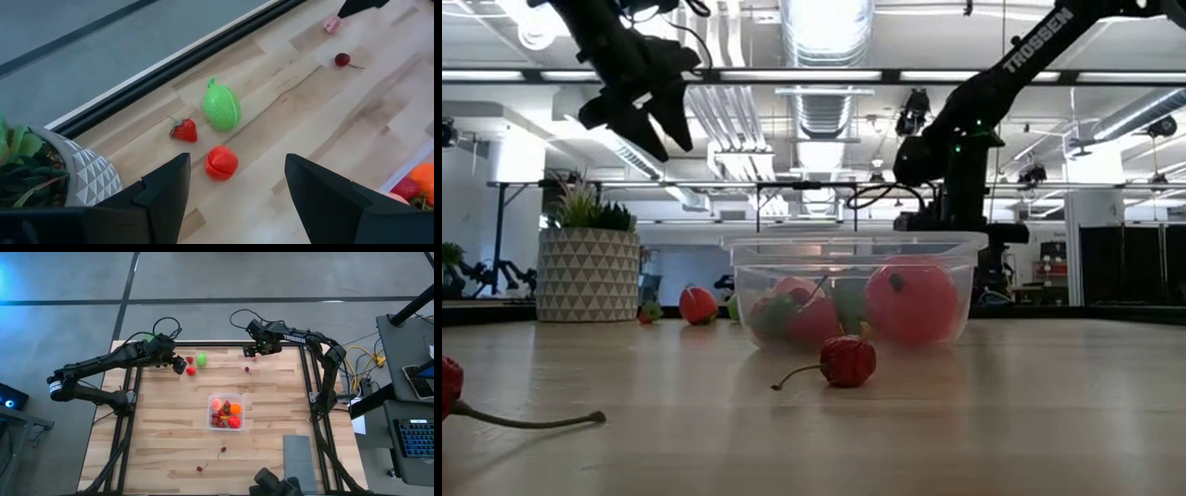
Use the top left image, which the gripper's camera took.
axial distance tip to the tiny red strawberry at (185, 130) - 18.4 centimeters
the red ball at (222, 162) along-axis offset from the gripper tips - 14.8 centimeters
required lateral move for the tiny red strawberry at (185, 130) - left
